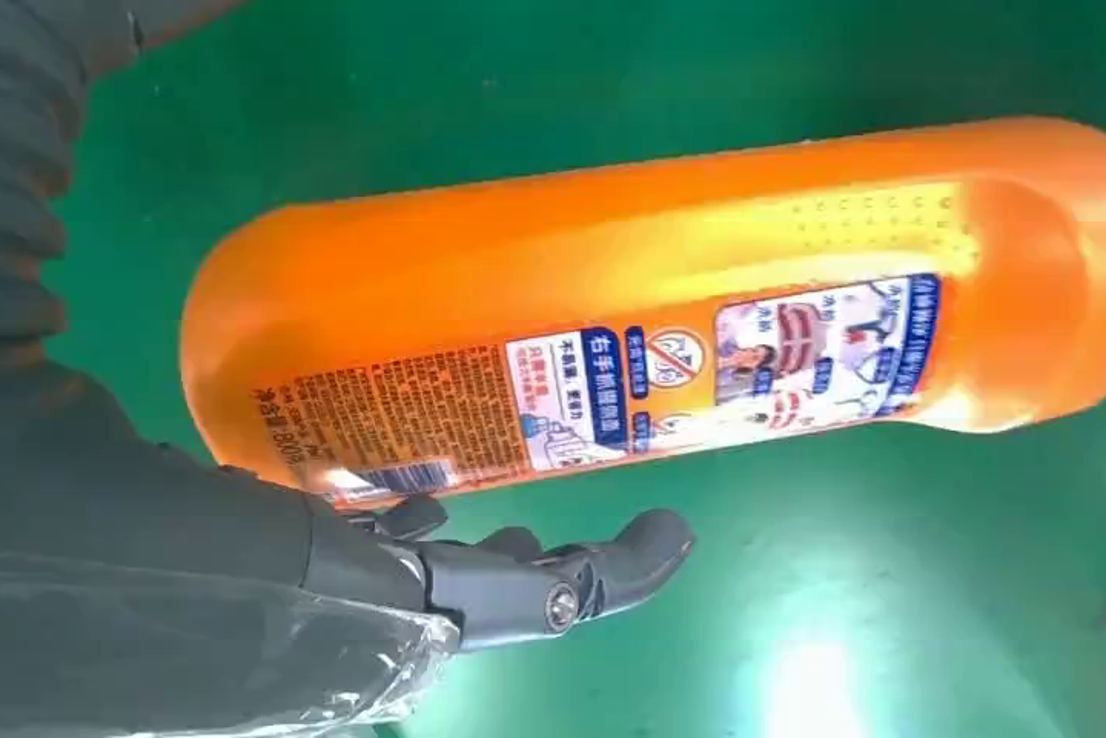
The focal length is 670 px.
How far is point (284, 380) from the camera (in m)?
0.153
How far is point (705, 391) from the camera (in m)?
0.160
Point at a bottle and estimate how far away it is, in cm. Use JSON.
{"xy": [458, 339], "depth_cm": 15.0}
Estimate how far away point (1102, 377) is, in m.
0.157
